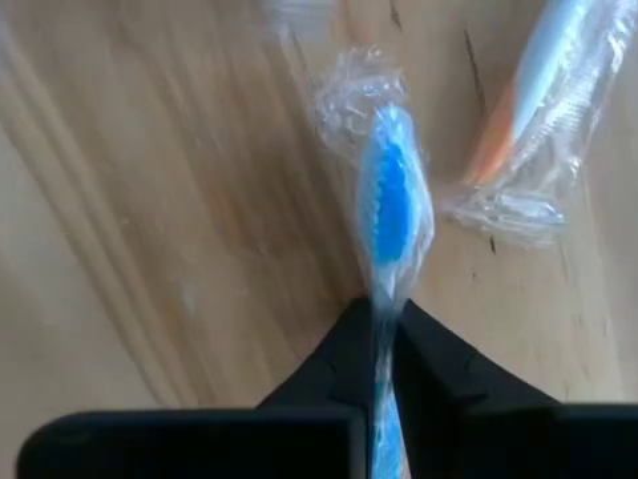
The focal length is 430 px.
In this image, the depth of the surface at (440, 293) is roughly 3.8 inches.
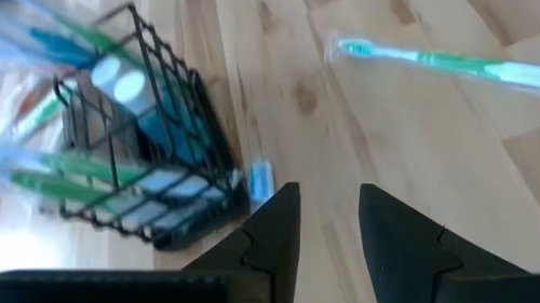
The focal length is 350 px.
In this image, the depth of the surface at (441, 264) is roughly 2.3 inches.
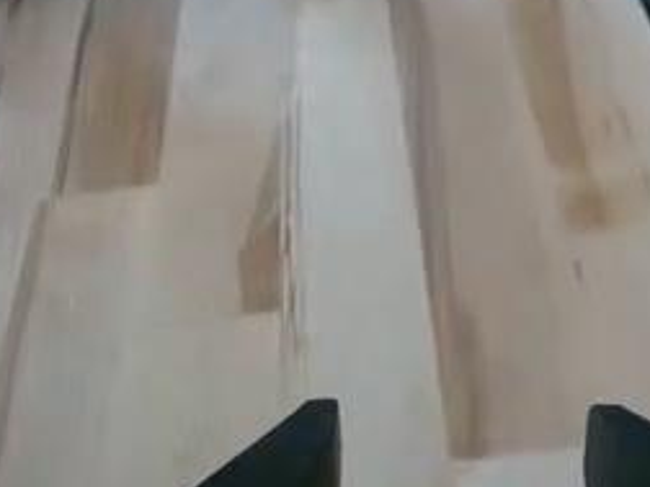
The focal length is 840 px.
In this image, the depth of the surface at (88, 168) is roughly 12.3 inches.
